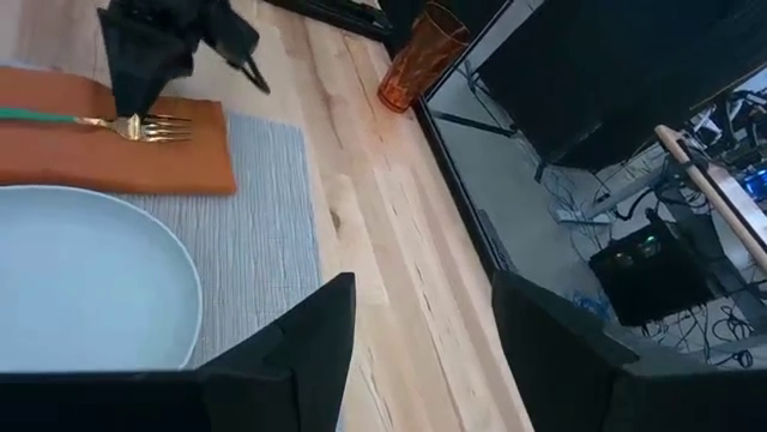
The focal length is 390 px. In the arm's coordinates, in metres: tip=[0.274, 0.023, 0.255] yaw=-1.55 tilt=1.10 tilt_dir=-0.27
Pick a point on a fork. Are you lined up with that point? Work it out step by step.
Fork: pixel (161, 127)
Where the gripper would land if it went straight down: (226, 430)
Error right in the image ~ -0.134 m
Error up in the image ~ 0.255 m
Image right, in the arm's axes = (cos(yaw), sin(yaw)) = (cos(-1.55), sin(-1.55)) = (0.021, -1.000)
Image up, in the arm's axes = (-sin(yaw), cos(yaw)) = (1.000, 0.021)
Move = error right * image right + error up * image up = -0.134 * (0.021, -1.000) + 0.255 * (1.000, 0.021) = (0.252, 0.139) m
Target = tip + move = (0.274, 0.023) + (0.252, 0.139) = (0.526, 0.162) m
Distance to move = sqrt(0.252**2 + 0.139**2) = 0.288 m
Lined up (within 0.02 m)? 0.288 >= 0.02, so no
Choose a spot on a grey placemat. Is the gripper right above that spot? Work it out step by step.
Grey placemat: pixel (246, 232)
Where the gripper would land if it went straight down: (226, 430)
Error right in the image ~ -0.025 m, after correcting for the viewing angle (in raw pixels, the point is right of the landing spot)
Error up in the image ~ 0.178 m
Image right, in the arm's axes = (cos(yaw), sin(yaw)) = (cos(-1.55), sin(-1.55)) = (0.021, -1.000)
Image up, in the arm's axes = (-sin(yaw), cos(yaw)) = (1.000, 0.021)
Move = error right * image right + error up * image up = -0.025 * (0.021, -1.000) + 0.178 * (1.000, 0.021) = (0.177, 0.029) m
Target = tip + move = (0.274, 0.023) + (0.177, 0.029) = (0.451, 0.052) m
Distance to move = sqrt(0.177**2 + 0.029**2) = 0.179 m
Lined up (within 0.02 m)? 0.179 >= 0.02, so no
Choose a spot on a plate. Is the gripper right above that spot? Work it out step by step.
Plate: pixel (102, 293)
Where the gripper would land if it went straight down: (226, 430)
Error right in the image ~ -0.116 m
Error up in the image ~ 0.082 m
Image right, in the arm's axes = (cos(yaw), sin(yaw)) = (cos(-1.55), sin(-1.55)) = (0.021, -1.000)
Image up, in the arm's axes = (-sin(yaw), cos(yaw)) = (1.000, 0.021)
Move = error right * image right + error up * image up = -0.116 * (0.021, -1.000) + 0.082 * (1.000, 0.021) = (0.080, 0.118) m
Target = tip + move = (0.274, 0.023) + (0.080, 0.118) = (0.354, 0.141) m
Distance to move = sqrt(0.080**2 + 0.118**2) = 0.143 m
Lined up (within 0.02 m)? 0.143 >= 0.02, so no
